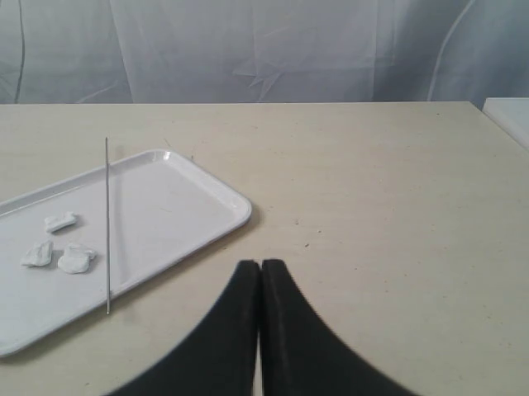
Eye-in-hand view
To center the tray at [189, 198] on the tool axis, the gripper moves 77 millimeters left and 102 millimeters down.
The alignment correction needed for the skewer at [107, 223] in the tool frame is 153 millimeters left and 111 millimeters down.
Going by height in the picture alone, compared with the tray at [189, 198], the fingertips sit lower.
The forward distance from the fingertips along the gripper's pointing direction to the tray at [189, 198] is 312 millimeters.
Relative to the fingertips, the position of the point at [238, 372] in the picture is lower.
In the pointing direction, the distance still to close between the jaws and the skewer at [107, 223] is 271 millimeters.
